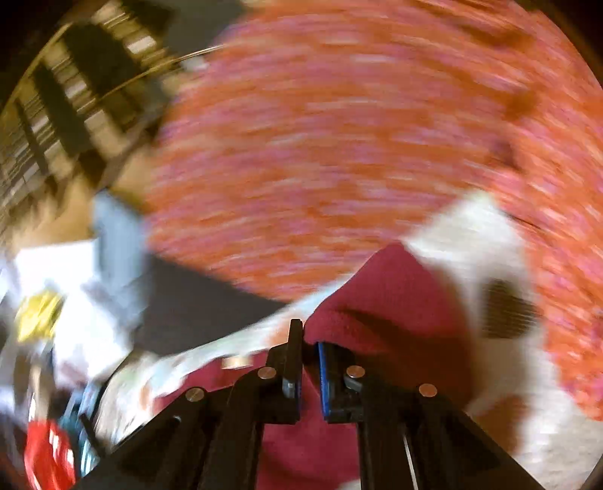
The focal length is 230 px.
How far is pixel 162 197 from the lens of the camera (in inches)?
11.82

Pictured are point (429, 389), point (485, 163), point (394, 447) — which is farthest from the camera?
point (485, 163)

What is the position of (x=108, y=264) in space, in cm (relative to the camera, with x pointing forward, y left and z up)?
(46.5, 52.5, 0.4)

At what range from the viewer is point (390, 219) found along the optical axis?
0.33m

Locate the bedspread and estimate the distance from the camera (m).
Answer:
(470, 234), 0.262 m

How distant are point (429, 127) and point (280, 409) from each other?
1.080 ft

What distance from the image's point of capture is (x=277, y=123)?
0.793 feet

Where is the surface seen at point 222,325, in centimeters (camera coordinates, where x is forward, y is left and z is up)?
(48.3, 17.8, -13.2)

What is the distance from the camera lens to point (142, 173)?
392 millimetres

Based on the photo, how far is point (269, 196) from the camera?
0.30 metres

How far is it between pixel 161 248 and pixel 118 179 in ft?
0.83

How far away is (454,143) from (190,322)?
24.45 inches

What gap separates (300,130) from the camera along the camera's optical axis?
248mm

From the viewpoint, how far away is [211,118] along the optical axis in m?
0.23

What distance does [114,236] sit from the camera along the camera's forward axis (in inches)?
16.74

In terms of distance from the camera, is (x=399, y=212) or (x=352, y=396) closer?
(x=352, y=396)

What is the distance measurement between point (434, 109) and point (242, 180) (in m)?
0.28

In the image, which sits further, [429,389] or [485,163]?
[485,163]
